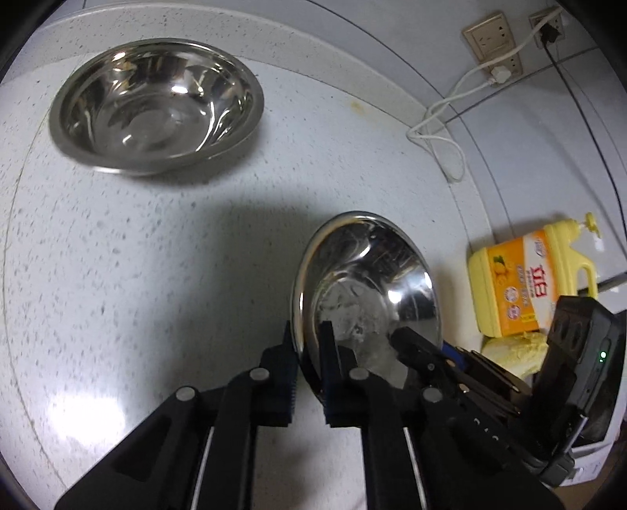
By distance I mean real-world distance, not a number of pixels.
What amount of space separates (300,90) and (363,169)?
10.0cm

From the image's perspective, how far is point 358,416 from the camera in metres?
0.064

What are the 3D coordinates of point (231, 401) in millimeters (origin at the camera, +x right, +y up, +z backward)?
(-24, -41, -60)

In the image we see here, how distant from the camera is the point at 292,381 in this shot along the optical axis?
0.078 meters

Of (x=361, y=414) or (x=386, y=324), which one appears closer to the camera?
(x=361, y=414)

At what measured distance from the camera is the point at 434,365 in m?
0.123

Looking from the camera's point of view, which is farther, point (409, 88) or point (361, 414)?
point (409, 88)

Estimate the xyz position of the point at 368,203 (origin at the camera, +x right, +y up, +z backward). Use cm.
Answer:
(4.7, 4.8, -18.7)

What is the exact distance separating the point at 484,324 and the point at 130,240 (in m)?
0.395

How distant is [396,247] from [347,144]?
111 millimetres

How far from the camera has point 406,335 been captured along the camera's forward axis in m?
0.143

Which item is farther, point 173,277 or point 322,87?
point 322,87

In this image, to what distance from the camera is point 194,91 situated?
11.8cm

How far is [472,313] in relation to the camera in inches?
10.96

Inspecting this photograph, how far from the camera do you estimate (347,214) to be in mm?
121

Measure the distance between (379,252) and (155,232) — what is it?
12.6 cm

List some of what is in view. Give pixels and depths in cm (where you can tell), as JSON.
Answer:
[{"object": "pale sponge", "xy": [513, 348]}, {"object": "sockets", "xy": [493, 39]}, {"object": "shallow steel plate", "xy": [368, 290], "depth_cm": 15.3}, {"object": "deeper steel bowl", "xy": [156, 105], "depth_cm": 10.0}, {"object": "white cable", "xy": [439, 137]}, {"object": "yellow detergent bottle", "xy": [533, 283]}]

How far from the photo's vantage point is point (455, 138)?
0.333 metres
